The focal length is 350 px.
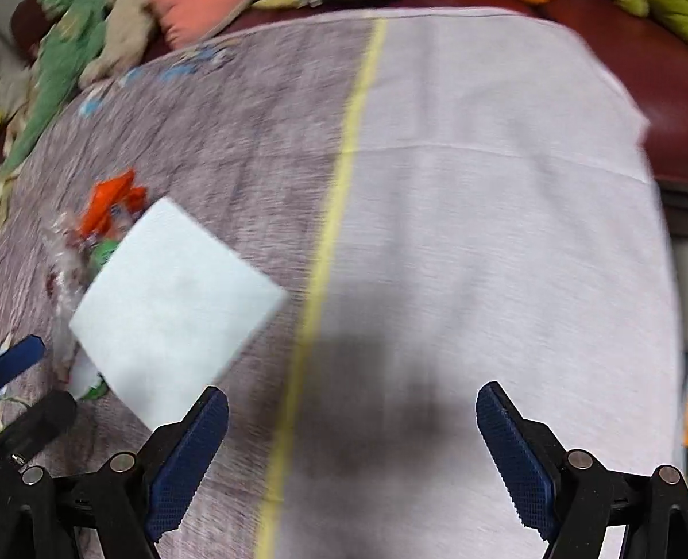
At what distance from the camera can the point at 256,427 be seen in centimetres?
20.1

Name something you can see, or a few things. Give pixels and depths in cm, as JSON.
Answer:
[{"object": "napkin", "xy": [173, 309], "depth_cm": 22.6}]

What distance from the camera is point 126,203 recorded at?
0.26m

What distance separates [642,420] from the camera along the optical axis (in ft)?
0.48

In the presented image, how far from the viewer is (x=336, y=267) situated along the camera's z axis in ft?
0.76

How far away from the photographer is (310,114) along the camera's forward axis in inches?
11.53

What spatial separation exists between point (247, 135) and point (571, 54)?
357 mm

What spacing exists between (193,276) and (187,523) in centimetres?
17.6

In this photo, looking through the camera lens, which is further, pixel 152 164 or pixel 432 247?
pixel 152 164

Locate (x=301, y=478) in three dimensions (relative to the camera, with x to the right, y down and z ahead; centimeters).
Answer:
(-2.6, 11.7, 18.3)

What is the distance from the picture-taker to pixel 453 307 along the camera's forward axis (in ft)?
0.67

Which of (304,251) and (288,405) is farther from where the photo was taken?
(304,251)

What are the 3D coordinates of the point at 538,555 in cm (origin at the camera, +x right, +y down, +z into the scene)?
(11.2, 15.9, 13.4)

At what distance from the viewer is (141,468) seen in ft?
0.22

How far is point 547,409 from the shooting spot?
0.552 ft

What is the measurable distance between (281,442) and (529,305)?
0.562 feet

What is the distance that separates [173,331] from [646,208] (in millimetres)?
365

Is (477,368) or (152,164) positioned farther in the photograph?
(152,164)
